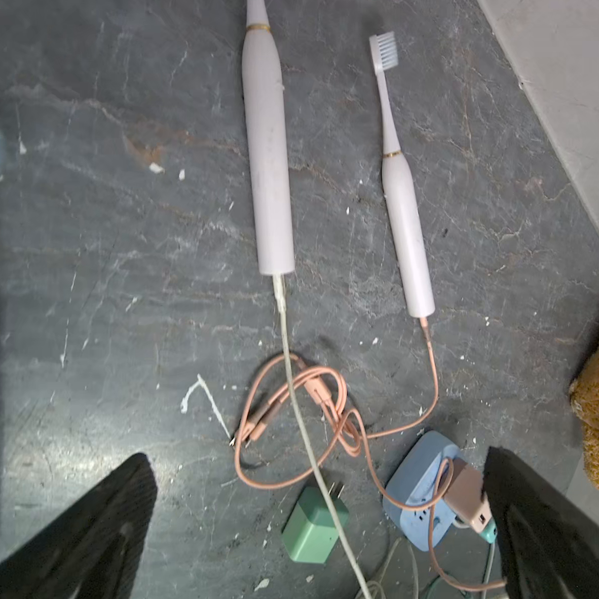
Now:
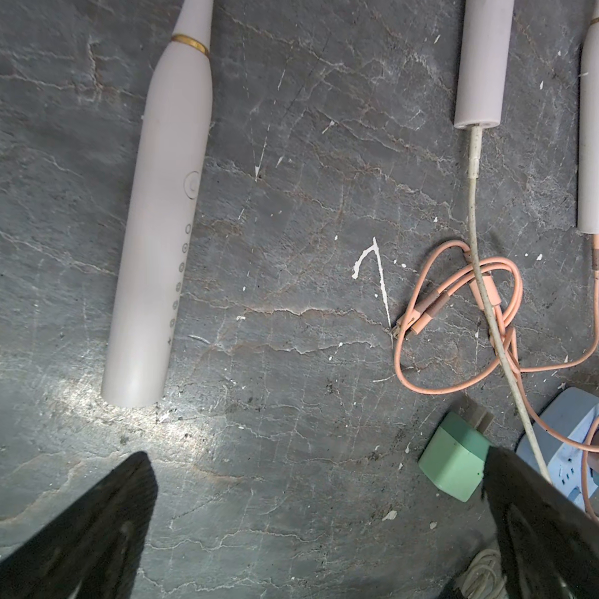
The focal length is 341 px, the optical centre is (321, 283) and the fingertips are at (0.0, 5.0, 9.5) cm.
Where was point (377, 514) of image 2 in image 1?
[248, 587]
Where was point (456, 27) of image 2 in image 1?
[248, 192]
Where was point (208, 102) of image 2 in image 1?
out of view
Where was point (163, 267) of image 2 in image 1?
out of view
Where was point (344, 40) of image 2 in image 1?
[133, 233]
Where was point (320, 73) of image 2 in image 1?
[114, 265]
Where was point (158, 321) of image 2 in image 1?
out of view
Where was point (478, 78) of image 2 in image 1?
[268, 242]
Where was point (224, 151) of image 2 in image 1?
[24, 353]
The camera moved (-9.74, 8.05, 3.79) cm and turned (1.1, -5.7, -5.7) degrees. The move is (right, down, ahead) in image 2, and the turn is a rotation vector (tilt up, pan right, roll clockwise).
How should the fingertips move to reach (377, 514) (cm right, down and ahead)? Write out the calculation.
Same point in image 1: (248, 587)
Lens distortion: small
Corrected for the turn = (248, 587) rotated by (-1.1, 5.7, 5.7) degrees = (252, 585)
Disparity in x = 252 - 377 = -125 px
Pixels from centre = 252 - 321 = -69 px
Depth = (focal length · move right - pixels from centre · move ahead) / disparity = (341 · (-9.74) - (-69) · 3.79) / (-125) = (-3321.34 - (-261.51)) / (-125) = -3059.83 / (-125) = 24.5 cm
Right of the camera ≈ 4.0 cm
Down from the camera ≈ 15.6 cm
Offset = (right, down, depth) - fingertips = (4.0, 15.6, 24.5) - (0.0, 5.0, 9.5) = (4.0, 10.6, 15.0) cm
Between the fingers? no
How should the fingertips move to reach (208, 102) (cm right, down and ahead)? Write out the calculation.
Same point in image 1: out of view, so can't triangulate
Estimated depth ≈ 13.5 cm
Right of the camera ≈ -4.5 cm
Down from the camera ≈ -6.7 cm
Offset = (right, down, depth) - fingertips = (-4.5, -6.7, 13.5) - (0.0, 5.0, 9.5) = (-4.5, -11.7, 4.0) cm
Between the fingers? no
